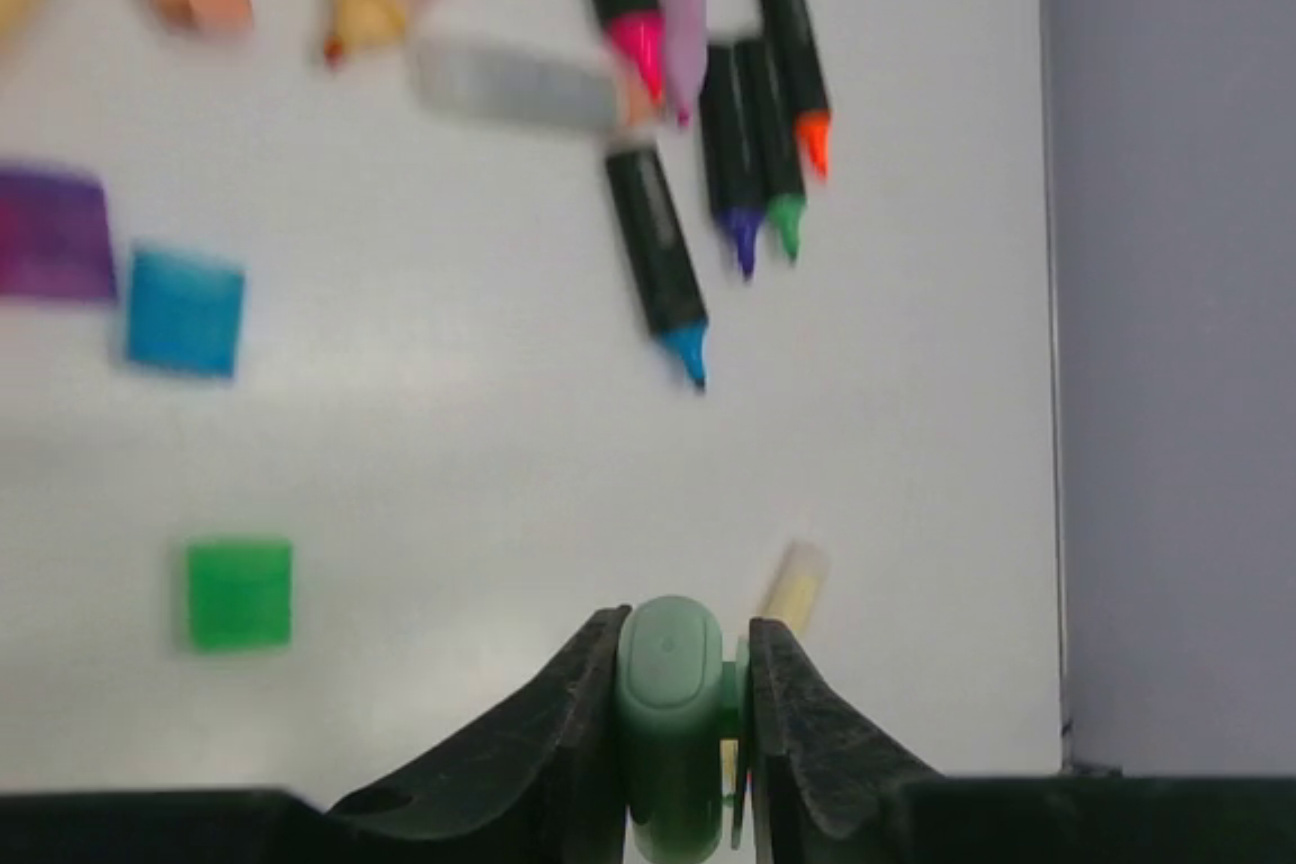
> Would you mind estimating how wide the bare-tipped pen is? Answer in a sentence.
From the image, the width of the bare-tipped pen is estimated at 0.022 m.
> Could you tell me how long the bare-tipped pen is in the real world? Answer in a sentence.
The longest measurement of the bare-tipped pen is around 0.095 m.
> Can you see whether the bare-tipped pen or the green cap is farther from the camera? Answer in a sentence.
Between the bare-tipped pen and the green cap, the one lying at greater depth is the bare-tipped pen.
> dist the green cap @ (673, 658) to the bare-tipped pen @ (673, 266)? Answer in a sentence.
A straight line from the green cap to the bare-tipped pen would be 0.243 m long.
